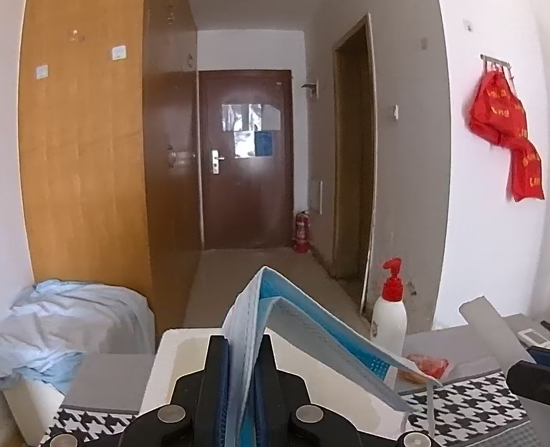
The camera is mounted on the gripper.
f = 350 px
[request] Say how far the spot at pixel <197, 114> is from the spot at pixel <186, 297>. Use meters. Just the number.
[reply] 2.10
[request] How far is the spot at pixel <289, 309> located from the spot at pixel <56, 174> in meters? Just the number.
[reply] 1.48
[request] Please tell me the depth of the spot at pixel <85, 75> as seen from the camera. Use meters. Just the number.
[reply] 1.19
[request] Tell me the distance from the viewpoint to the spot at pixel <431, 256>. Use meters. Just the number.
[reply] 1.54
